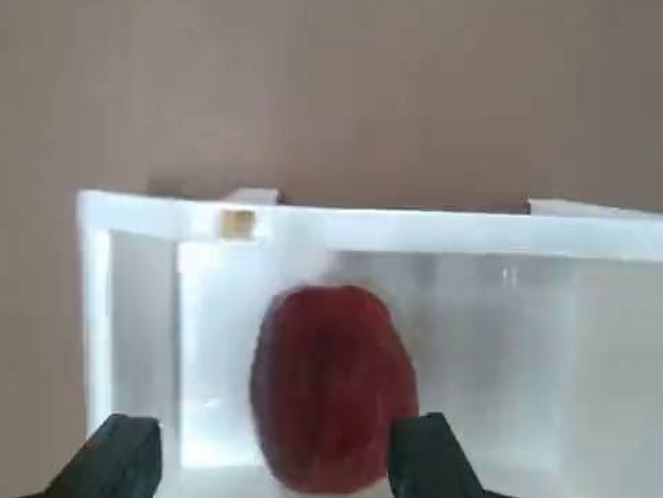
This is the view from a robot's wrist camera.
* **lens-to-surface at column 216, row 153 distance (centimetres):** 25.2
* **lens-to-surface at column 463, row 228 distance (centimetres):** 15.6
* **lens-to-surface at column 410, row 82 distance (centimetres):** 25.3
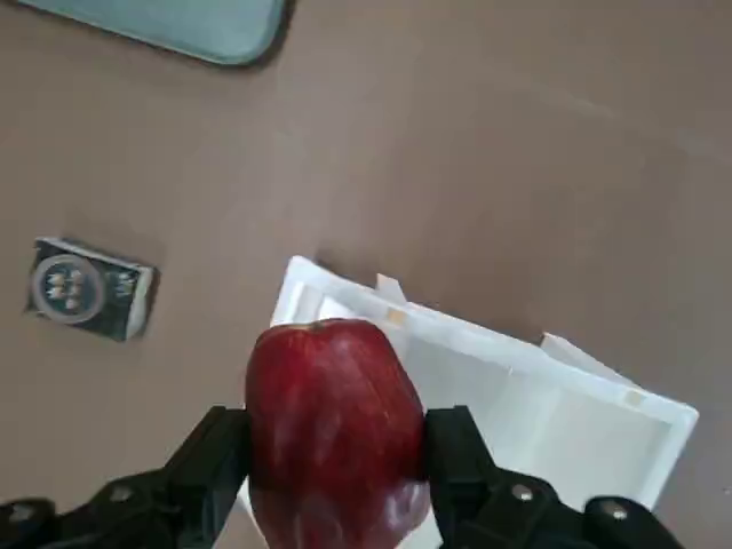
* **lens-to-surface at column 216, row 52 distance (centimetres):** 30.6
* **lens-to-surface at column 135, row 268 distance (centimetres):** 31.0
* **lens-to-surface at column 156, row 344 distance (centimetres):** 33.4
